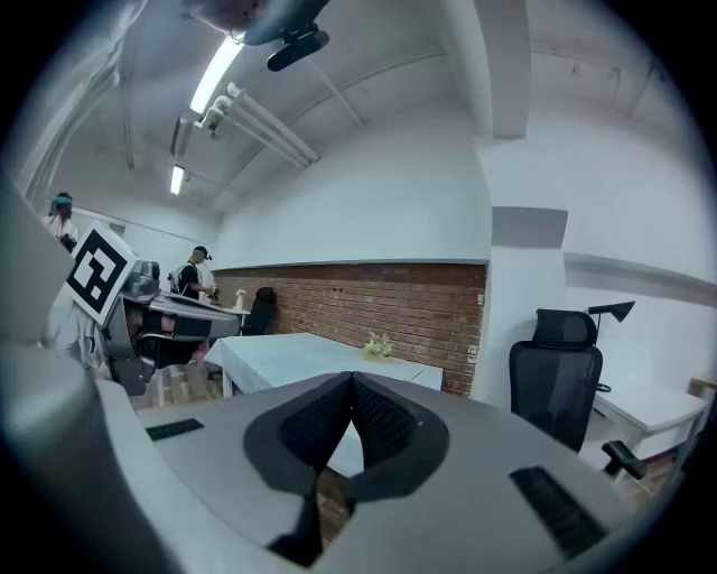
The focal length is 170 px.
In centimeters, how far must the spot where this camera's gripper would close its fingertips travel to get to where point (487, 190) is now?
99.8

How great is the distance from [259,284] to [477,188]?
2.616 metres

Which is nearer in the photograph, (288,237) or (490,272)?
(490,272)

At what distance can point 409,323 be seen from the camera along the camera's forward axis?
109.6 centimetres

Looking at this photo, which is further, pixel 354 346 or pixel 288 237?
pixel 288 237

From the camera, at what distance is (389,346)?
0.996m

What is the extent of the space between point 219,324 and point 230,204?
4995 millimetres

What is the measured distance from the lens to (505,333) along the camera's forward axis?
64.4 cm

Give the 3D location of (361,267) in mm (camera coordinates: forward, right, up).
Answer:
(1372, 43, 161)

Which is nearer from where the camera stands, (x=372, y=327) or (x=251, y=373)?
(x=251, y=373)

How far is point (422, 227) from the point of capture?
1.013 metres

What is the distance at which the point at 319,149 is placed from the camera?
6.022ft

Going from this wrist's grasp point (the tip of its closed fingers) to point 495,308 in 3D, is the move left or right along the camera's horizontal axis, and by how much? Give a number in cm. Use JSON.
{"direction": "right", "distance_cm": 69.5}

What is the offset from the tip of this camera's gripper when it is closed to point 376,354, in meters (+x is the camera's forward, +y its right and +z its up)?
(0.869, 0.134, -0.356)

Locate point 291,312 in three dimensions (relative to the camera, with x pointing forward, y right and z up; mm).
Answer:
(1732, -685, -268)

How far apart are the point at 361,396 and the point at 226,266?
12.382ft

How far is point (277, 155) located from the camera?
2.076 metres

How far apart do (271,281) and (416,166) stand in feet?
6.588

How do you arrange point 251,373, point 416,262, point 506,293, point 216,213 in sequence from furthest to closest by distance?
point 216,213
point 416,262
point 506,293
point 251,373

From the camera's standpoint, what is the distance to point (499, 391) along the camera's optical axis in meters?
0.600

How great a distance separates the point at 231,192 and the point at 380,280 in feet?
12.894

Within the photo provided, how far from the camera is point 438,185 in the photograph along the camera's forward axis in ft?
3.238

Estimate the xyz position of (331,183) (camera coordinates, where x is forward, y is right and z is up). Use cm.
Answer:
(157.0, -25.6, 106.7)

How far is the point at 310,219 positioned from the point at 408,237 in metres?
1.049

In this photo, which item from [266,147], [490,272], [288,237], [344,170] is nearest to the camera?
[490,272]

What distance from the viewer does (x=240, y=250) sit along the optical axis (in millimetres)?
2561

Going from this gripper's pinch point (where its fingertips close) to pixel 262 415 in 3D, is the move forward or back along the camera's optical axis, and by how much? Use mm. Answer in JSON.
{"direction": "back", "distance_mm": 53}
